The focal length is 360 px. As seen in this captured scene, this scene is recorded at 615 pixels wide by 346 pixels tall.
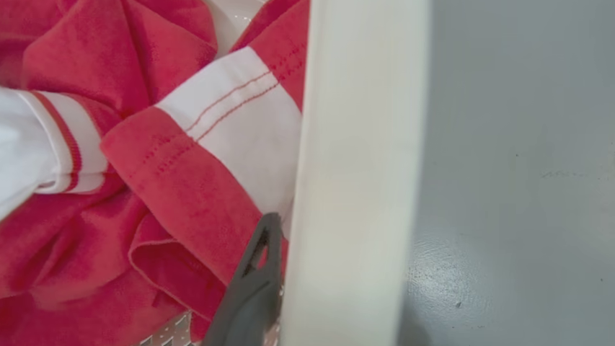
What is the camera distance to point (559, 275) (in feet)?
0.567

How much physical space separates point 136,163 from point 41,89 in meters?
0.058

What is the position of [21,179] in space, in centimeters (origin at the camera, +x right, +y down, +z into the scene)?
(-8.3, 0.2, 9.7)

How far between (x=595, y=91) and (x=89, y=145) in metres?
0.196

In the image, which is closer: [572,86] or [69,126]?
[69,126]

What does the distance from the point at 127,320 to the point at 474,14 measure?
0.192m

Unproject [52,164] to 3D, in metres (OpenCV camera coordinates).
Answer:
(-0.076, -0.002, 0.100)

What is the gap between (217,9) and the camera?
152mm

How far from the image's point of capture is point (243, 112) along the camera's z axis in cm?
9.9

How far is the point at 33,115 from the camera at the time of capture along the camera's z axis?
0.102 m

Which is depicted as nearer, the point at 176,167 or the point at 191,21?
the point at 176,167

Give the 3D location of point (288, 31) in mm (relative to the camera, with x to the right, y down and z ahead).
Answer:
(-6, -41, 102)

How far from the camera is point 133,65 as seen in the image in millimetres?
126

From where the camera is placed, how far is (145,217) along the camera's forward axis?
115 mm

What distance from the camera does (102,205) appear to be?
120 millimetres

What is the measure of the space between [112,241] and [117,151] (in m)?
0.041

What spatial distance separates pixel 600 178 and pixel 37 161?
0.212 metres

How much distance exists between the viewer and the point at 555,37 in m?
0.151

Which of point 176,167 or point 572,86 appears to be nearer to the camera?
point 176,167

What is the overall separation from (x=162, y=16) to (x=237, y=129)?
7.7 cm

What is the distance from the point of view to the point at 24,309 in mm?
126
